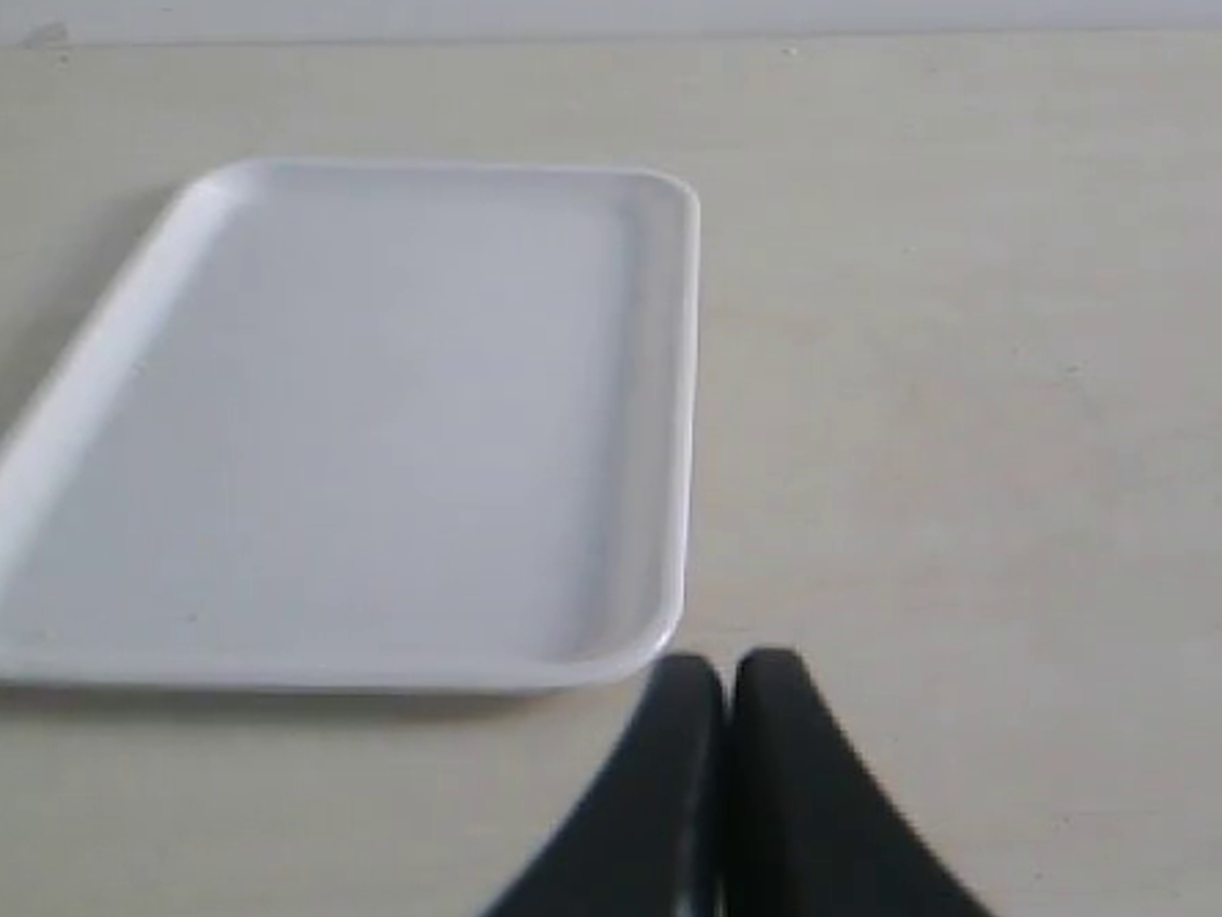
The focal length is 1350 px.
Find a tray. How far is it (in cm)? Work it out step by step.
Pixel: (355, 443)
Edge pixels: (23, 417), (690, 435)
Span in pixels = sqrt((690 - 23)**2 + (435 - 417)**2) = 667 px
True span ~ 19.6 cm
Depth = focal length * true span / span in pixels = 1350 * 19.6 / 667 = 39.7 cm
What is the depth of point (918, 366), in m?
0.451
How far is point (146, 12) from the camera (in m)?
0.629
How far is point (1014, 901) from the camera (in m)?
0.294
